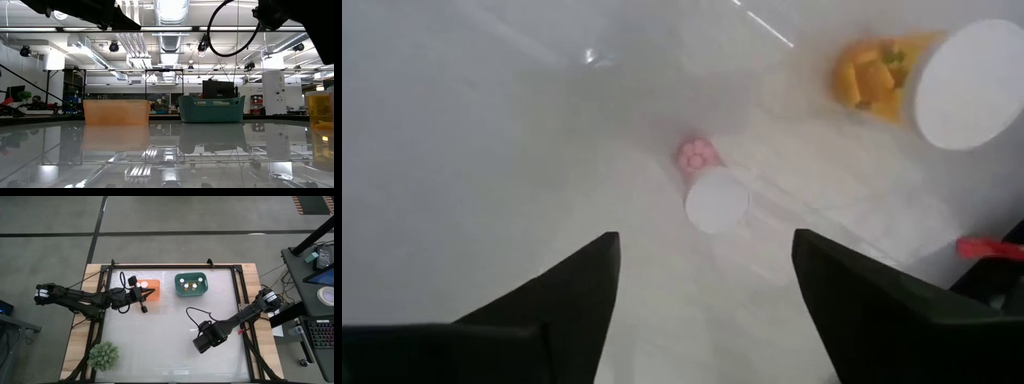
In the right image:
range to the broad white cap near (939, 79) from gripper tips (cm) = 9.1
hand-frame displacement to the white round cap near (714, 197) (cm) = 0.2 right, 1.1 up and 1.6 forward
